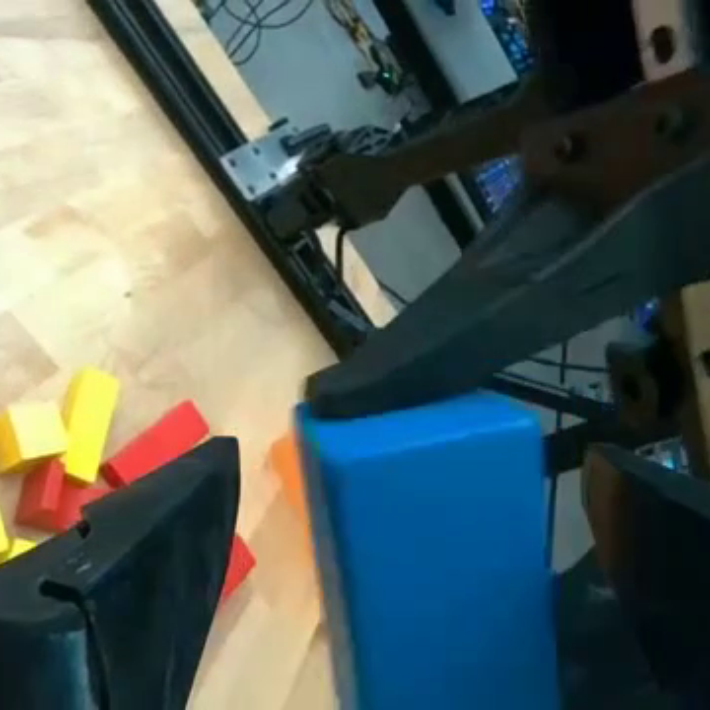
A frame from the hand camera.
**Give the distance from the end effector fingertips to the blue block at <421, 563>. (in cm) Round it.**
3

